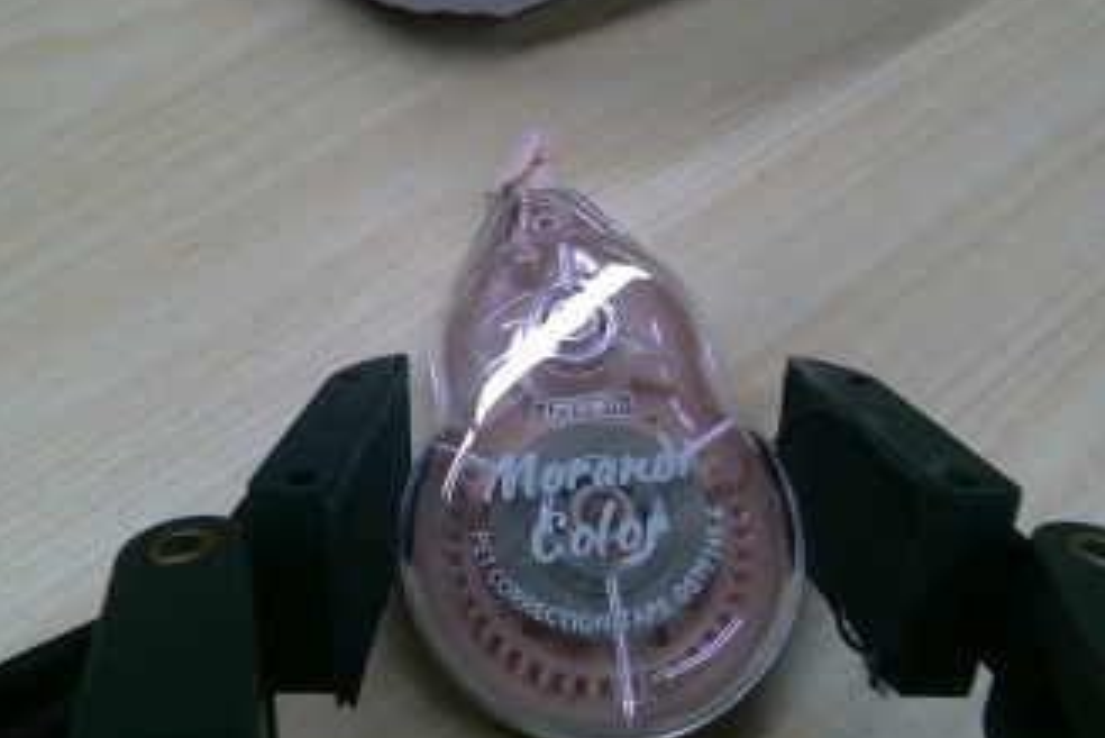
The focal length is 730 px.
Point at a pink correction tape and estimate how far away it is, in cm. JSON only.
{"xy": [601, 554], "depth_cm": 7.9}
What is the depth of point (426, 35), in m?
0.157
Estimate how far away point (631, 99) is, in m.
0.148
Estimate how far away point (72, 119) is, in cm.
14.6
